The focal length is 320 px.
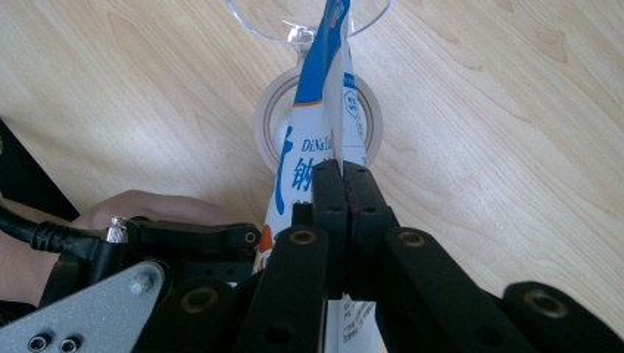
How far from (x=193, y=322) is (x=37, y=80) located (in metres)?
0.355

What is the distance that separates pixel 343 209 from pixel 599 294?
0.331 m

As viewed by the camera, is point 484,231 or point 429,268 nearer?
point 429,268

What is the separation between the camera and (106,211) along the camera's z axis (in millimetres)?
170

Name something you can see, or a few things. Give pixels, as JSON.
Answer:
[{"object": "glass", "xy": [253, 18]}, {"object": "pouch", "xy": [309, 125]}]

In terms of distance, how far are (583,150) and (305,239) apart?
326 mm

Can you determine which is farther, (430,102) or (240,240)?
(430,102)

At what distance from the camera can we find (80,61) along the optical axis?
0.293 m

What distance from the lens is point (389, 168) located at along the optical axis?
0.940 ft

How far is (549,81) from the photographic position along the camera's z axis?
28.7cm

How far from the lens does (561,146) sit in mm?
285

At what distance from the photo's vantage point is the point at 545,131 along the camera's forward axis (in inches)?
11.25

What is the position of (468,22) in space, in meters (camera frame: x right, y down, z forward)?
(0.143, -0.140, 0.289)

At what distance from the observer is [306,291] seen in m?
0.057

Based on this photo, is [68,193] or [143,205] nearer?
[143,205]

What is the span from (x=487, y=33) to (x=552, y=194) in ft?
0.516

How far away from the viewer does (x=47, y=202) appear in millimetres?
299

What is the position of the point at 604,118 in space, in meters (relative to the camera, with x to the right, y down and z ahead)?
(0.263, -0.052, 0.285)
